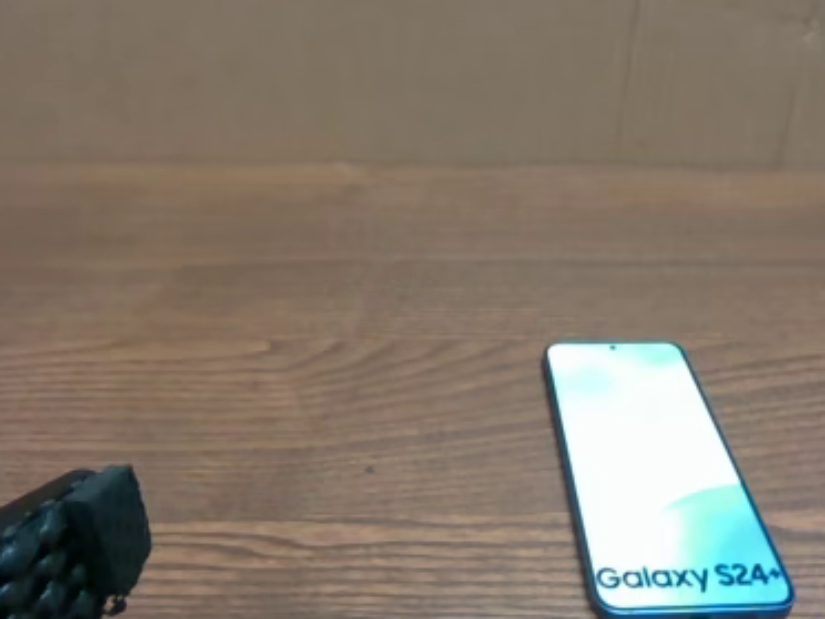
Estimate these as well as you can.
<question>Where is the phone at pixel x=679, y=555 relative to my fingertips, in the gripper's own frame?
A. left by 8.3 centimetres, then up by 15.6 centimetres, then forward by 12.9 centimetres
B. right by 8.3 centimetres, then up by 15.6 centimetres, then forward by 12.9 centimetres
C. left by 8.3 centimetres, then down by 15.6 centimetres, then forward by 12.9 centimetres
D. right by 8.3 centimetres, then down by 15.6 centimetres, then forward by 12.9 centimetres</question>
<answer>D</answer>
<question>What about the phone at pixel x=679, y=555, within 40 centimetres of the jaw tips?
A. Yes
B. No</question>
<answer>A</answer>
